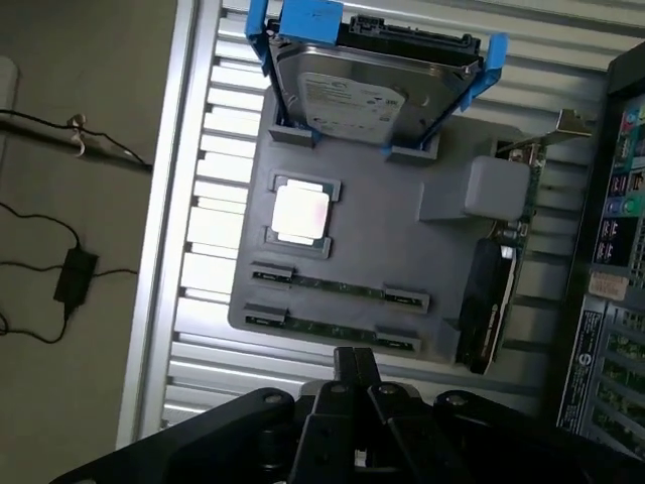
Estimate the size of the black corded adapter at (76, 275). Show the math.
Real span ≈ 20.5 cm
Edges: (64, 313), (84, 250)
Apparent span = sqrt((84 - 64)^2 + (313 - 250)^2) = 66 px
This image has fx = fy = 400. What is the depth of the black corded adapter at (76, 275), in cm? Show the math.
Depth = focal length * real span / apparent span = 400 * 20.5 / 66 = 124.2 cm
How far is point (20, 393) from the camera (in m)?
1.222
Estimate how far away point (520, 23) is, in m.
0.329
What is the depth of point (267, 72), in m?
0.212
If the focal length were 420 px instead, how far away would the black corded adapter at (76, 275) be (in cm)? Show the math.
Depth = focal length * real span / apparent span = 420 * 20.5 / 66 = 130.5 cm
